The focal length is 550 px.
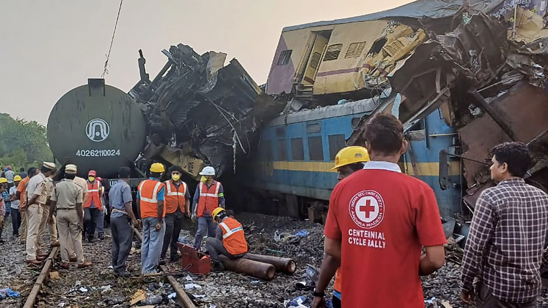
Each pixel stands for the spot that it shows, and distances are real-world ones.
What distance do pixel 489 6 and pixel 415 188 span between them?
15.9 meters

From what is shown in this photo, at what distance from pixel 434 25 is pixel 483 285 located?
11511mm

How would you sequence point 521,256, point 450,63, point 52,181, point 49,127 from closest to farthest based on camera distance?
point 521,256 → point 450,63 → point 52,181 → point 49,127

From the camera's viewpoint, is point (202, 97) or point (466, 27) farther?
point (202, 97)

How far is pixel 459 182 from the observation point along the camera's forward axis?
7408 millimetres

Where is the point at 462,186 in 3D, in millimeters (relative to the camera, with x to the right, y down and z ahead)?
(2536, 435, 7365)

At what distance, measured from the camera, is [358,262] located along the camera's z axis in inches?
93.2

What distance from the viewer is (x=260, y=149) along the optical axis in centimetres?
1490

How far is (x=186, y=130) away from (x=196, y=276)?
679 centimetres

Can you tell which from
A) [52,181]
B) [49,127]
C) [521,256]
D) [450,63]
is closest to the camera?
[521,256]

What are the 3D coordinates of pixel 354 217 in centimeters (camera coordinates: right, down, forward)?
(35, 27, 238)

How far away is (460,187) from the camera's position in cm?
741

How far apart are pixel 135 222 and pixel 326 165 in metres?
4.92

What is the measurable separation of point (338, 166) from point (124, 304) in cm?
393

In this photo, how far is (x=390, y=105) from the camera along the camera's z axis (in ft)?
28.1

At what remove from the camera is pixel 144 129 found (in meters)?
13.0

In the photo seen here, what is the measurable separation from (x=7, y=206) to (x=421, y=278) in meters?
13.1

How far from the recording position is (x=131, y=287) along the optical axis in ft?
23.1

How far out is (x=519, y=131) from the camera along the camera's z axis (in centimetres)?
691

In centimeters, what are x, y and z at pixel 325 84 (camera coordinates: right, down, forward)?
(131, -178, 1400)

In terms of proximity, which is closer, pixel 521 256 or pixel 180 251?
pixel 521 256

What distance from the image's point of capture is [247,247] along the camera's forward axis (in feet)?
26.2

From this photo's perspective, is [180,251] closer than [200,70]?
Yes
